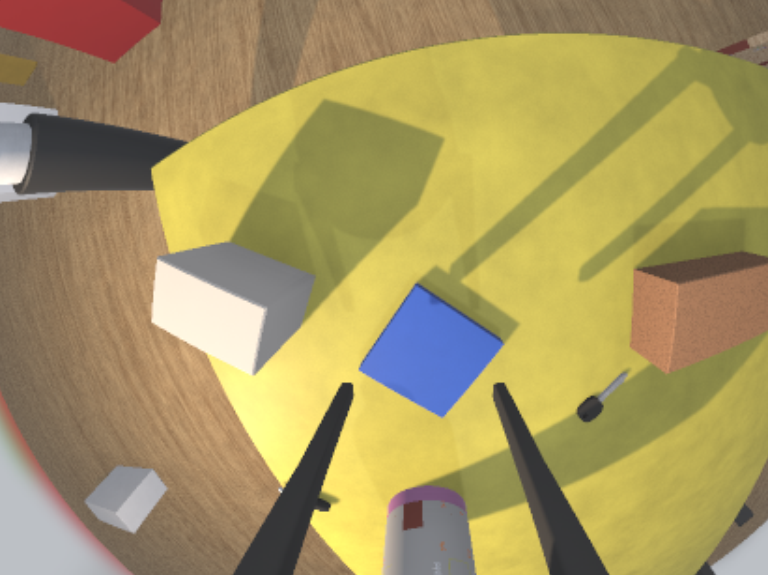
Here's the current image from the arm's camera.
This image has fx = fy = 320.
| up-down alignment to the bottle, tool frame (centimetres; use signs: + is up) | -11.5 |
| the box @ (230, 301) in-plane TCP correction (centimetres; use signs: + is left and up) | (7.6, 4.8) |
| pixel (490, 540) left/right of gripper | right |
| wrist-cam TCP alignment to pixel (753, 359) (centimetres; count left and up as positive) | (-34.3, -3.4) |
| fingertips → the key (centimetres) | 13.7 |
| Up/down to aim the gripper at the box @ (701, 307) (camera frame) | up |
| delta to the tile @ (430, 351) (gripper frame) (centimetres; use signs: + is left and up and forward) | (-0.4, 0.3, 3.6) |
